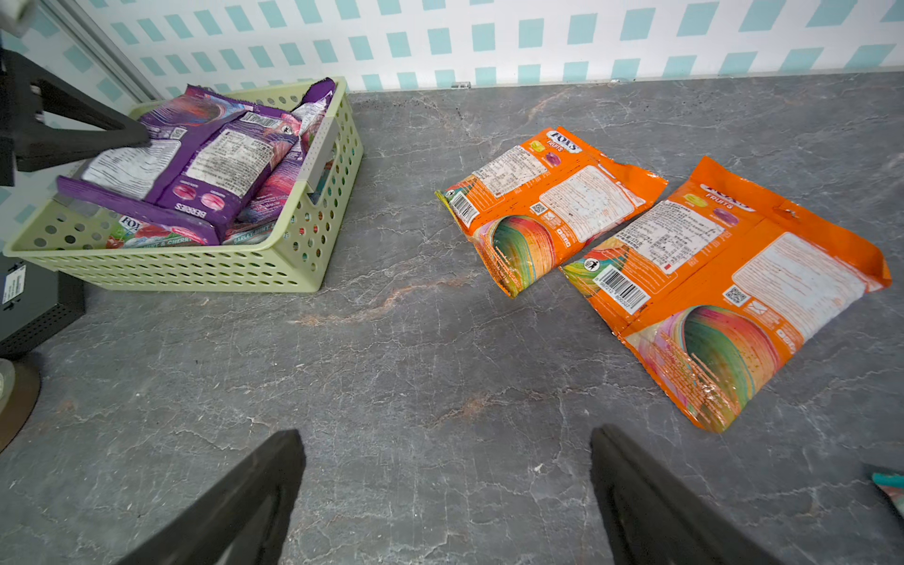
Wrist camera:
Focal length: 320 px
With respect to the fingers, the orange bag at (720, 281) is located on the right.
To center on the pale yellow-green basket at (139, 271), the arm must translate left.
